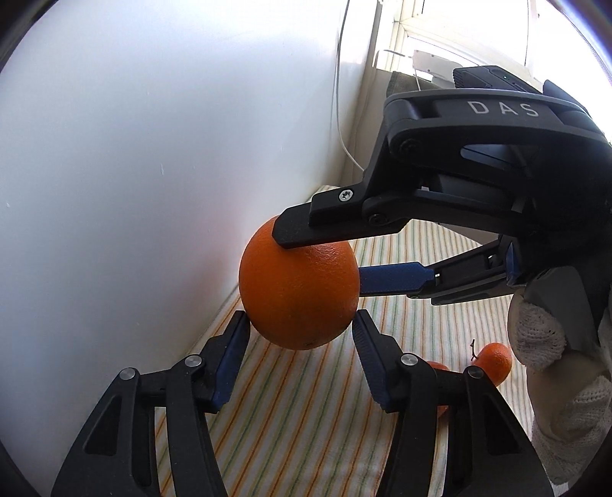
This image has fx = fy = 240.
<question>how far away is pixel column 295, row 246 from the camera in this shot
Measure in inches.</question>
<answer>It's roughly 3.8 in from the lens.</answer>
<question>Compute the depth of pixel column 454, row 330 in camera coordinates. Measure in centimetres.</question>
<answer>It's 15.8 cm away.</answer>
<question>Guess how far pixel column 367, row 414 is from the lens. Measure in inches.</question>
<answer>Depth: 4.3 in.</answer>
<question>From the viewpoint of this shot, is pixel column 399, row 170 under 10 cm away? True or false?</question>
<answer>true</answer>
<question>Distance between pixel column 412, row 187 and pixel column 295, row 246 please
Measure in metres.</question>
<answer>I'd say 0.051 m.</answer>
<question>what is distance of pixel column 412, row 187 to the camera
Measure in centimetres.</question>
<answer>Approximately 6.6 cm.</answer>
